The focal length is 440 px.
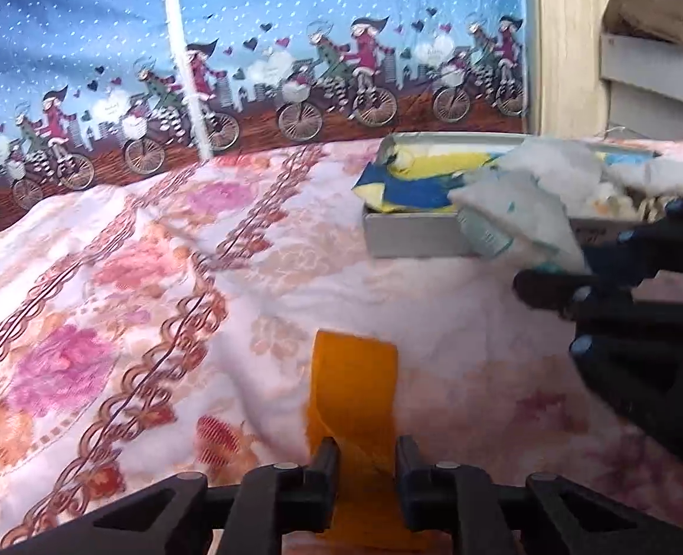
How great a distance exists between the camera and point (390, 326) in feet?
0.810

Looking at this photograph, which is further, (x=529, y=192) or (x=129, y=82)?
(x=129, y=82)

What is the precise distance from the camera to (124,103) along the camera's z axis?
2.791 feet

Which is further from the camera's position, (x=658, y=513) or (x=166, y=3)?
(x=166, y=3)

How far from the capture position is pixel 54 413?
19.8 centimetres

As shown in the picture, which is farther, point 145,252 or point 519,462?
point 145,252

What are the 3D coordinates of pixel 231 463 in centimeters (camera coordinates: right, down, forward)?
(-4.6, 7.4, 16.3)

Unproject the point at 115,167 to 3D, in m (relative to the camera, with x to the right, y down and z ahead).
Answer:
(-0.533, -0.275, 0.929)

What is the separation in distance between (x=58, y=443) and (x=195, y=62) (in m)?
0.862

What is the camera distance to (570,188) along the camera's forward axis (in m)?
0.307

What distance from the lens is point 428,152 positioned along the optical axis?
0.502 meters

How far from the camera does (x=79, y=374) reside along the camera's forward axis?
0.226 meters

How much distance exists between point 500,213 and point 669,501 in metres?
0.136

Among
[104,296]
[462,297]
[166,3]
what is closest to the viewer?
[462,297]

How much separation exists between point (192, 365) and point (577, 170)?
318 mm

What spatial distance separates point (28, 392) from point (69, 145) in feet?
2.950

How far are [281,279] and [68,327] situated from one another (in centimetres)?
15.7

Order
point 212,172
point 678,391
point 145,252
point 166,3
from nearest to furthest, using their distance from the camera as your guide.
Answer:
point 678,391, point 145,252, point 212,172, point 166,3

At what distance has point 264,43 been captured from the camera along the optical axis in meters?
0.836

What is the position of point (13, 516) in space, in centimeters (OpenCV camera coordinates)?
(-16.1, 10.5, 14.3)

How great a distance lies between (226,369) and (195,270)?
11.5 cm

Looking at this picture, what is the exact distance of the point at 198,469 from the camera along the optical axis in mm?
161

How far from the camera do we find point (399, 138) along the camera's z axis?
1.651ft
